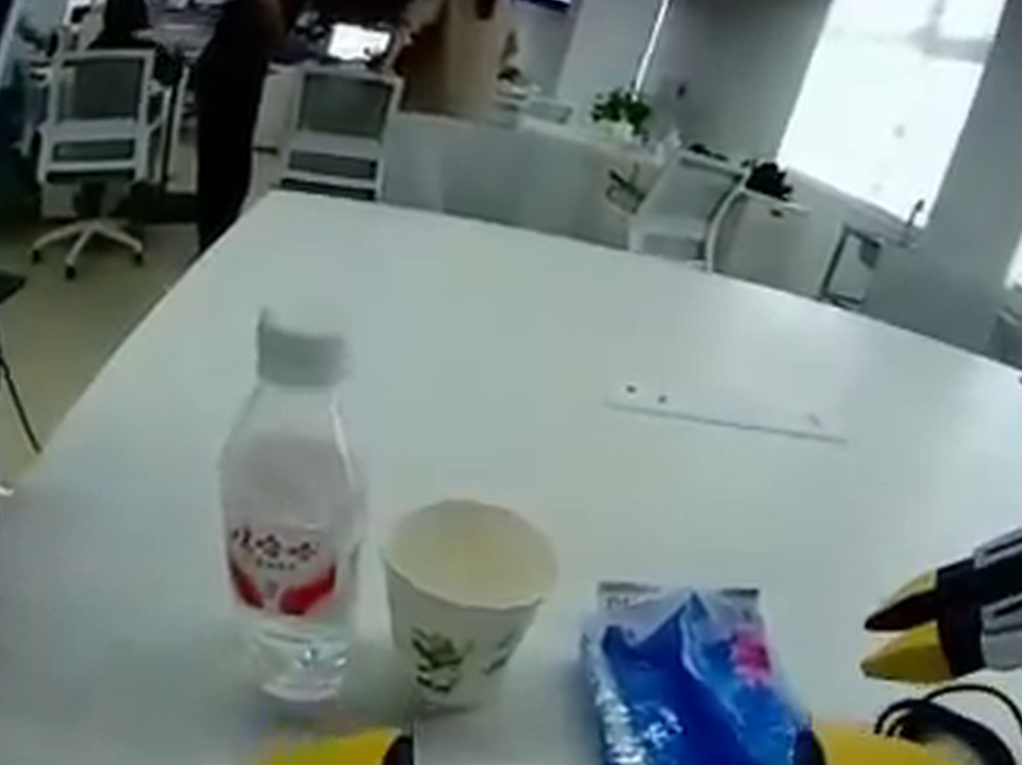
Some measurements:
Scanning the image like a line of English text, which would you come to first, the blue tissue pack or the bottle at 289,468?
the bottle
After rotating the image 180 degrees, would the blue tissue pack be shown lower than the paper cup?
no
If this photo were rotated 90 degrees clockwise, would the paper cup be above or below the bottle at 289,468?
below
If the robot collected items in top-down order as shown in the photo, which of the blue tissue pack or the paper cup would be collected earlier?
the paper cup
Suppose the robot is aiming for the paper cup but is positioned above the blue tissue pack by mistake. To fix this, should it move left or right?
left
